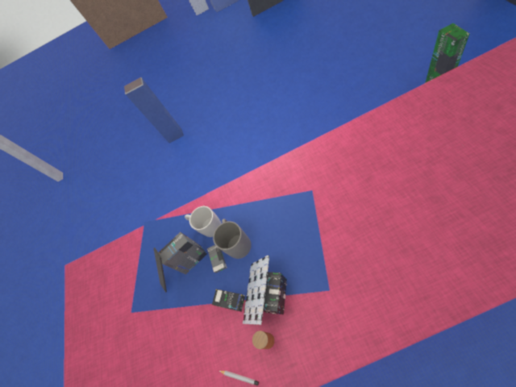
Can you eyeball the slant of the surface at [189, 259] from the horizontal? 90°
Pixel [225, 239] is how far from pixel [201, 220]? 131mm
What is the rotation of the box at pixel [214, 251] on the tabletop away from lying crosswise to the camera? 69°
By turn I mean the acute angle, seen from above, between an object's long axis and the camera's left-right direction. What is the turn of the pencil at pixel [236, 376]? 13°
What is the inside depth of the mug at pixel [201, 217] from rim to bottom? 82mm
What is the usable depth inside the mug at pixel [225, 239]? 108mm
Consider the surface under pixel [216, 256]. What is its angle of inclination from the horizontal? 1°
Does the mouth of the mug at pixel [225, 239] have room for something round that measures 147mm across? nope
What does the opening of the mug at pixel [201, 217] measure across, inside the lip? 79mm
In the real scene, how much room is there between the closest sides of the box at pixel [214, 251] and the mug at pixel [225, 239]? 19mm
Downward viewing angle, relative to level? 57°
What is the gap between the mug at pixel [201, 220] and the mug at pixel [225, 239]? 33mm
